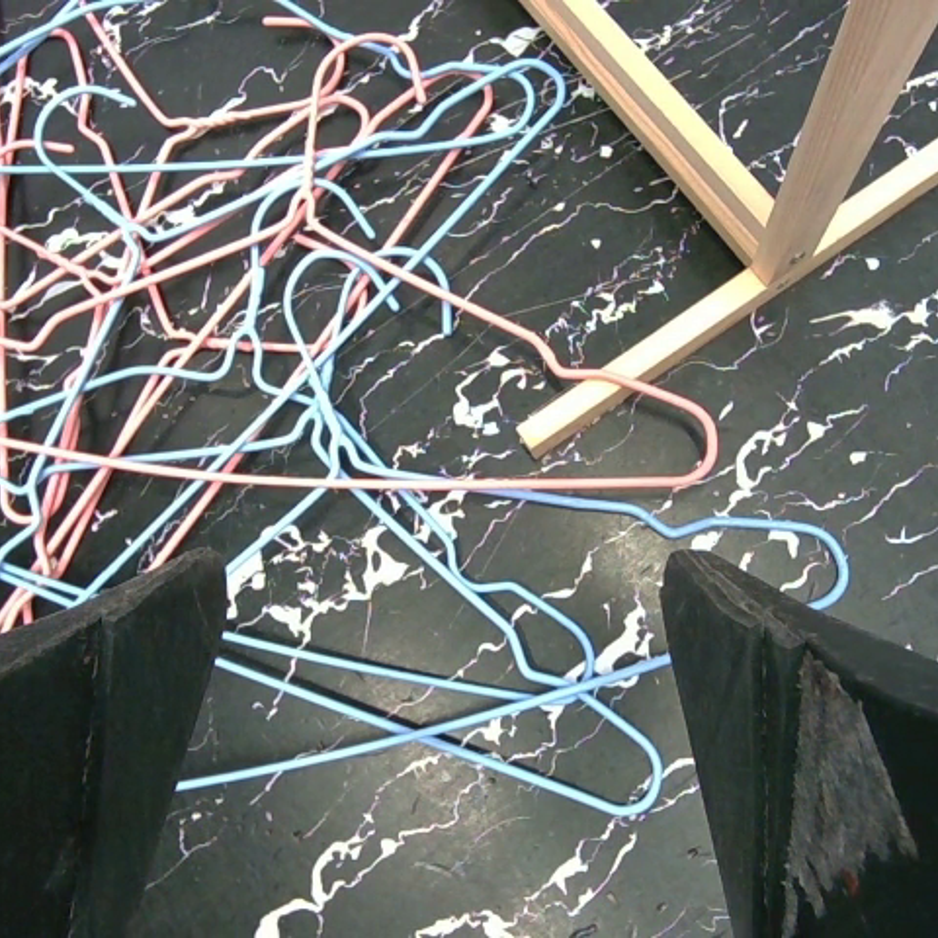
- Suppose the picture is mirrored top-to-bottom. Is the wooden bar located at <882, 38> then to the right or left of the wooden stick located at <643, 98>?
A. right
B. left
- A
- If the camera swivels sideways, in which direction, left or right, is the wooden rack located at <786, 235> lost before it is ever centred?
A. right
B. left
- B
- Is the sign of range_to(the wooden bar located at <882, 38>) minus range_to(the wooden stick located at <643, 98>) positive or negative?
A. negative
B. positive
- A
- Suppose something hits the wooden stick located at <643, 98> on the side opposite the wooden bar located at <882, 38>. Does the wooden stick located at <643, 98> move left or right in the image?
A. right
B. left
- A
